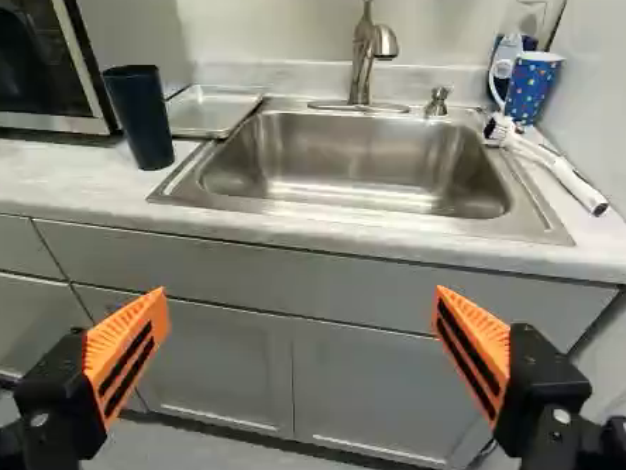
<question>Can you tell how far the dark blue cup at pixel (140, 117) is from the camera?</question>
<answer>The depth is 0.535 metres.</answer>
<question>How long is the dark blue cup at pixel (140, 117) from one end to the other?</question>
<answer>It comes to about 0.177 metres.</answer>
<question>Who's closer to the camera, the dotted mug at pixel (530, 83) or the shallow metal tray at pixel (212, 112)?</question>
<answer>The dotted mug is closest.</answer>
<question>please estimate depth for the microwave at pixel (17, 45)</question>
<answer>0.579 metres or so.</answer>
